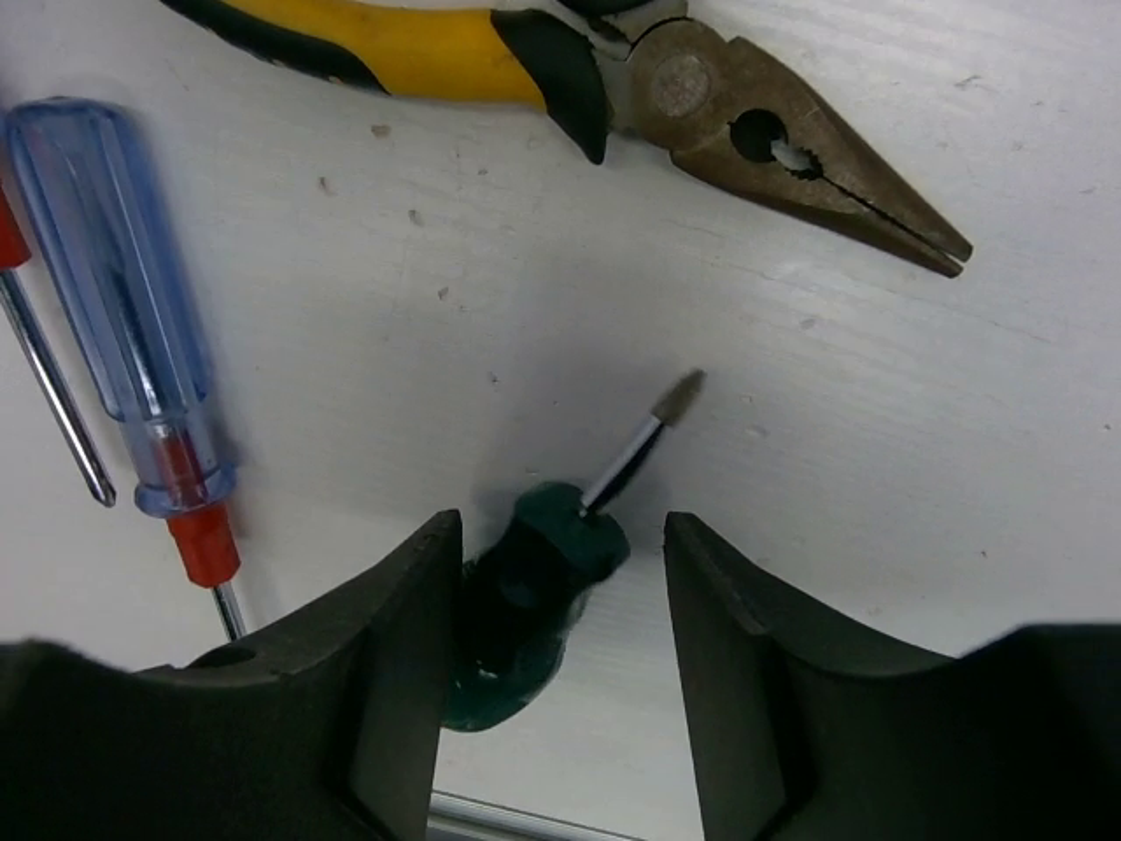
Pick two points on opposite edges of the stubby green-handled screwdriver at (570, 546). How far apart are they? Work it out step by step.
Actual size ≈ 2.2 cm
Edges: (513, 511), (610, 572)
Apparent size = √((610 − 513)² + (572 − 511)²) = 115 px
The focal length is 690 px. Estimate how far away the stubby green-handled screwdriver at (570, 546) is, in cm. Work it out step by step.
Depth = focal length × actual size ÷ apparent size = 690 × 2.2 ÷ 115 = 13.2 cm
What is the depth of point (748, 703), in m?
0.080
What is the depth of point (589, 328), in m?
0.136
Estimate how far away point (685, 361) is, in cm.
13.8
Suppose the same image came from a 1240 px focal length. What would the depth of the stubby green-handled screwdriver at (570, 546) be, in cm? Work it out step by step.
Depth = focal length × actual size ÷ apparent size = 1240 × 2.2 ÷ 115 = 23.7 cm
